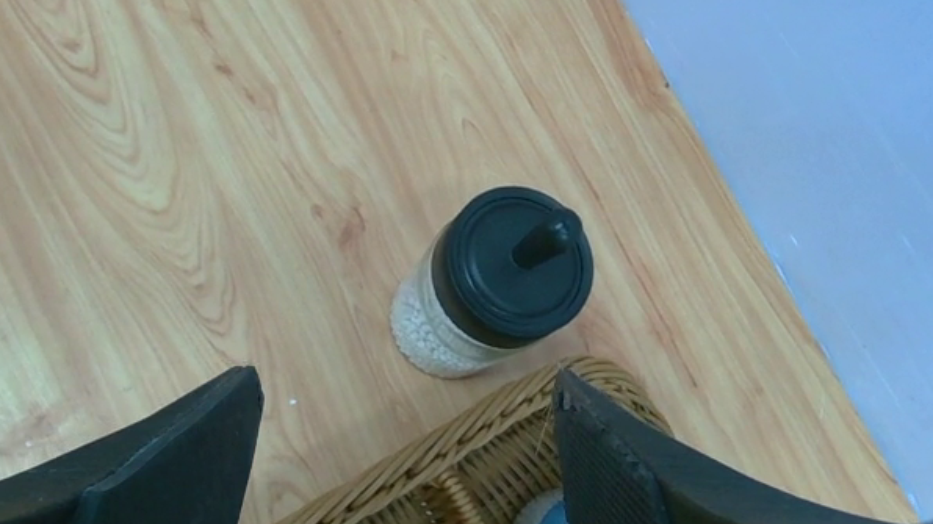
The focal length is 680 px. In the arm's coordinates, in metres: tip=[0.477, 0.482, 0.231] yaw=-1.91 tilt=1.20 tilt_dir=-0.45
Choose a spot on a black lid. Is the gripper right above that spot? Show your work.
Black lid: at (512, 257)
Where the gripper would land: (306, 458)
Error right in the picture ≈ 0.063 m
Error up in the picture ≈ 0.068 m
Picture right, in the arm's axes = (cos(yaw), sin(yaw)) = (cos(-1.91), sin(-1.91)) = (-0.333, -0.943)
Picture up, in the arm's axes = (-sin(yaw), cos(yaw)) = (0.943, -0.333)
Move = error right · picture right + error up · picture up = 0.063 · (-0.333, -0.943) + 0.068 · (0.943, -0.333) = (0.043, -0.082) m
Target = tip + move = (0.477, 0.482) + (0.043, -0.082) = (0.520, 0.400) m
Distance to move = √(0.043² + (-0.082)²) = 0.093 m
Lined up (within 0.02 m)? 0.093 ≥ 0.02, so no
